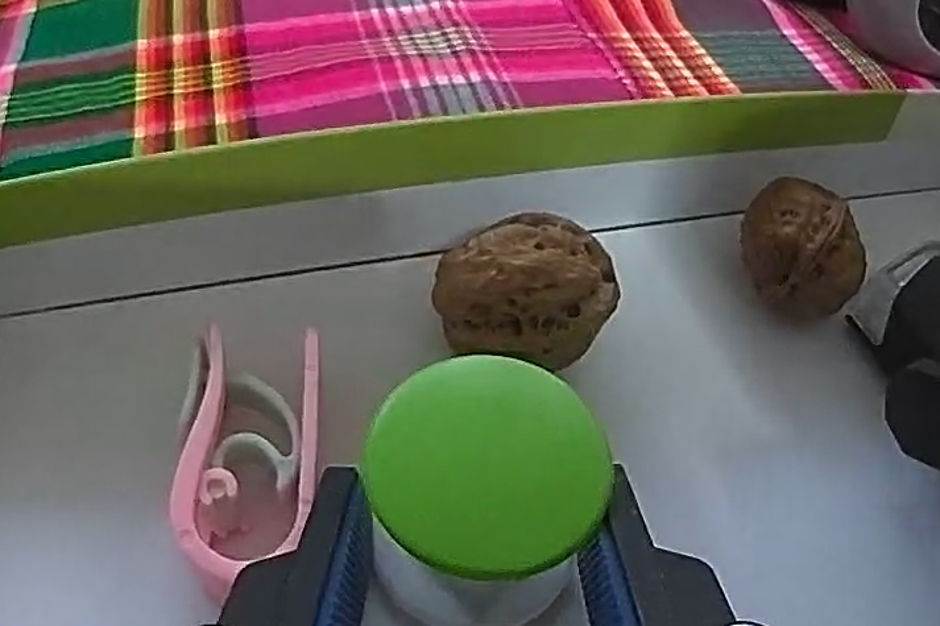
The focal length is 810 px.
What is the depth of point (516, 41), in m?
0.216
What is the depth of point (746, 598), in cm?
12.4
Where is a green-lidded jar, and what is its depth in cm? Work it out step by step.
Location: (483, 455)
Edge pixels: (368, 433), (581, 546)
Span in the image = sqrt((581 - 368)**2 + (546 - 433)**2) = 241 px
True span ~ 3.1 cm
Distance from the camera = focal length * true span / span in the image = 810 * 3.1 / 241 = 10.4 cm
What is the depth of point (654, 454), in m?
0.140
